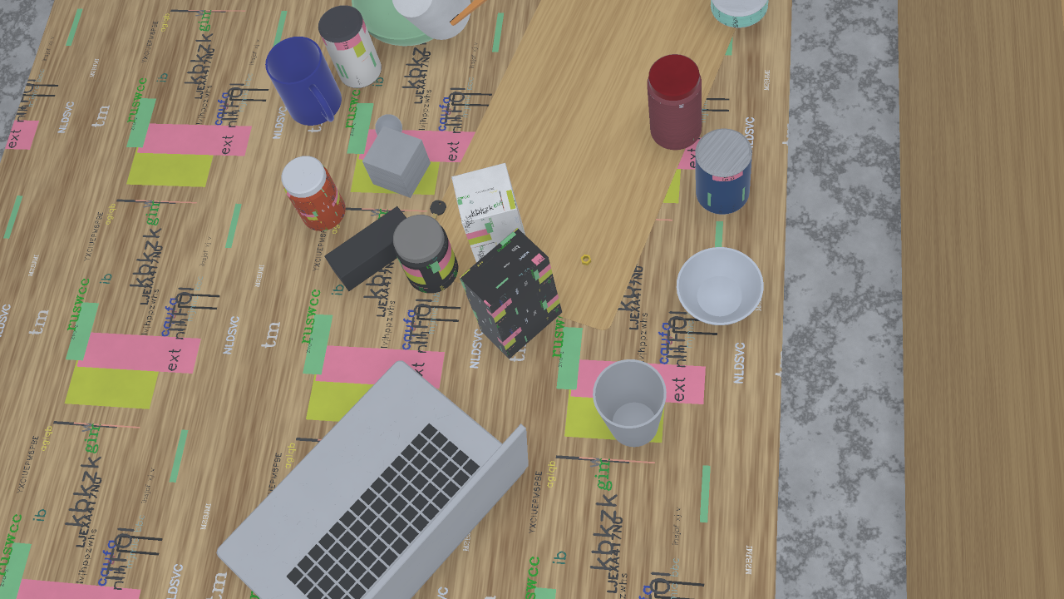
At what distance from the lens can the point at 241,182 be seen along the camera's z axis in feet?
5.950

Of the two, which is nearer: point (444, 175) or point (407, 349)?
point (407, 349)

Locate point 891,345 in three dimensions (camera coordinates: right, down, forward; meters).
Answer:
(0.666, 0.085, 2.265)

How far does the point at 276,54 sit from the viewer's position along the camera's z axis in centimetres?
178.7

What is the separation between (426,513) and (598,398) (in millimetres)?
267

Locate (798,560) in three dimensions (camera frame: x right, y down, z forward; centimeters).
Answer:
(46.2, 45.2, 212.2)

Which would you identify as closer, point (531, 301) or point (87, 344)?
point (531, 301)

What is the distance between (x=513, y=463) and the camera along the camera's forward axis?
145.6 centimetres

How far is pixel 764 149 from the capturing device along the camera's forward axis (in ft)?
5.659

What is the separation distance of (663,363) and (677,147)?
12.77 inches

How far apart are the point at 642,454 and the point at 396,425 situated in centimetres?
32.4

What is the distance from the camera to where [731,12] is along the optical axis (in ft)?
5.866

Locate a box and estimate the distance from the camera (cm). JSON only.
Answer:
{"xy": [512, 293], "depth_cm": 150.5}

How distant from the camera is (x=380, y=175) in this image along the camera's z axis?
174.3cm

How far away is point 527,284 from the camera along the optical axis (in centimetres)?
151.9

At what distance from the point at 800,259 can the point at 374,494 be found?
112.0cm

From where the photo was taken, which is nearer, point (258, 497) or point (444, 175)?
point (258, 497)

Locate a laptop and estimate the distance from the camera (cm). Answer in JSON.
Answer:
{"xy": [376, 498], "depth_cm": 156.7}

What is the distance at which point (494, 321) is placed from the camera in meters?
1.529
